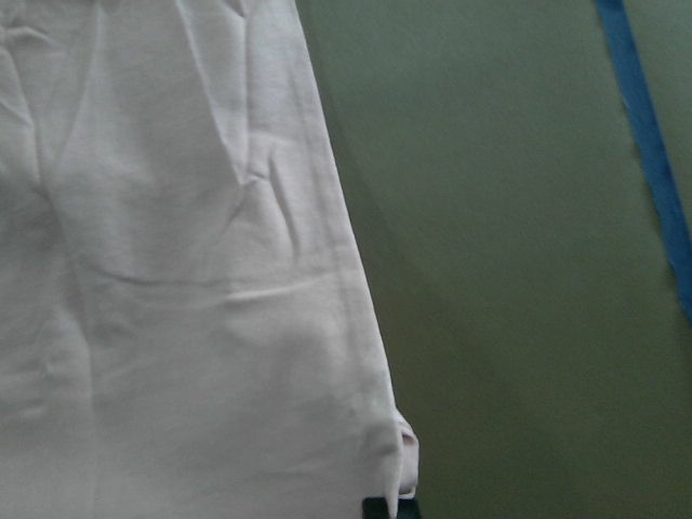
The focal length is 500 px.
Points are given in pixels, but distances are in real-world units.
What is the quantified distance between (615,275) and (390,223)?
87 mm

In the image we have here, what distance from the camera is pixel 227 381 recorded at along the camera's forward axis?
0.627 ft

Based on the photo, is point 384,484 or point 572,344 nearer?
point 384,484

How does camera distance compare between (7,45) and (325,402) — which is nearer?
(325,402)

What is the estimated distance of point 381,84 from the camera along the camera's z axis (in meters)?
0.196

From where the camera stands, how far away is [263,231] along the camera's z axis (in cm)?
19.4

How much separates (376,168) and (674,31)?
12.5 cm

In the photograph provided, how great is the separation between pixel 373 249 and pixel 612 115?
104 mm

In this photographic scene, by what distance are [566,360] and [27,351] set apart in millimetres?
210

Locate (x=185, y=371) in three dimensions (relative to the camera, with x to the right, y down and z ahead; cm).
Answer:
(-6.3, 4.4, 19.5)

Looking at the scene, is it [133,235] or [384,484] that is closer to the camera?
[384,484]

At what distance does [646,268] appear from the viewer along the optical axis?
0.615ft

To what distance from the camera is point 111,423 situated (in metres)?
0.196

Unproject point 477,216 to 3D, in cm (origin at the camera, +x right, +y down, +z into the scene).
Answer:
(5.0, -1.6, 19.2)

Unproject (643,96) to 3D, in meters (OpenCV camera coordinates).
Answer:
(0.113, -0.061, 0.190)

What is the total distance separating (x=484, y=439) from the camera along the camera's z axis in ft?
0.619

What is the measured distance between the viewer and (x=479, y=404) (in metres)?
0.189

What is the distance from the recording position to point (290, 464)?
18.3 centimetres

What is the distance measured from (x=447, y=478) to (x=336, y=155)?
0.131m

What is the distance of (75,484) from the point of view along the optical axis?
0.644 ft

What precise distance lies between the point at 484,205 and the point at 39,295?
0.593ft
